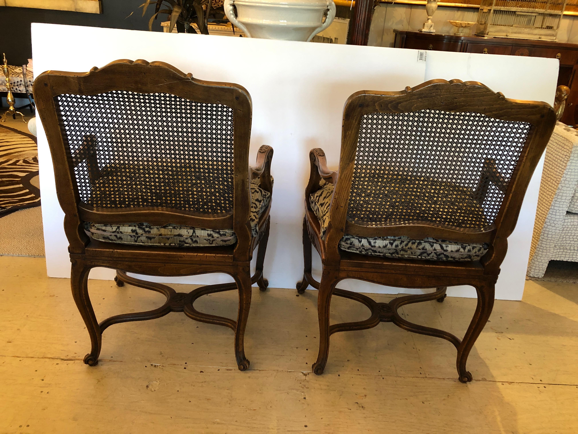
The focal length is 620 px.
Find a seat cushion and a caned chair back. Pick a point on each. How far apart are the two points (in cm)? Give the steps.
Seat cushion: at (179, 231), depth ≈ 198.5 cm
Caned chair back: at (436, 163), depth ≈ 184.3 cm
Gap in the image plane ≈ 81.5 cm
Depth gap = 198.5 − 184.3 = 14.2 cm
Distance = √(gap in the image plane² + depth gap²) = √(81.5² + 14.2²) = 82.7 cm
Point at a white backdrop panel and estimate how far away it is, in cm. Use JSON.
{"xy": [282, 117], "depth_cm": 250.9}
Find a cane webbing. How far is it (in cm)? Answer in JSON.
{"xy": [431, 168], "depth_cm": 185.3}
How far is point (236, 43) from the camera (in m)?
2.402
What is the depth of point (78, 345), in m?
2.302
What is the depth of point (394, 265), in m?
2.028
